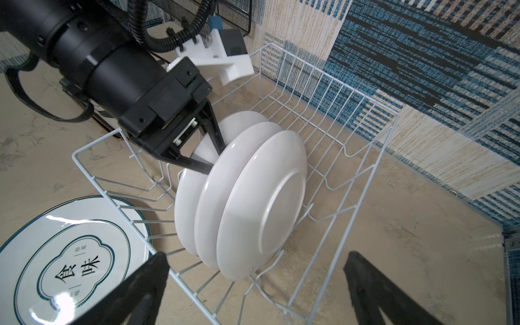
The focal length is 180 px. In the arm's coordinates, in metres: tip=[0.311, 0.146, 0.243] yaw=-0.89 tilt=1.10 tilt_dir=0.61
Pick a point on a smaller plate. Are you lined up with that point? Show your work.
Smaller plate: at (239, 121)
Where the gripper would land if lowered straight down: (234, 290)
Error right in the image ≈ -0.013 m (measured parallel to the ground, though from here the point appears right of the landing spot)
Error up in the image ≈ 0.146 m
Image right, in the arm's axes = (cos(yaw), sin(yaw)) = (cos(-0.89), sin(-0.89)) = (0.629, -0.777)
Image up, in the arm's axes = (-sin(yaw), cos(yaw)) = (0.777, 0.629)
Move = error right × image right + error up × image up = -0.013 × (0.629, -0.777) + 0.146 × (0.777, 0.629) = (0.105, 0.102) m
Goal = tip + move = (0.311, 0.146) + (0.105, 0.102) = (0.416, 0.248) m
Length of the move = √(0.105² + 0.102²) = 0.146 m
Lined up (within 0.02 m)? 0.146 ≥ 0.02, so no
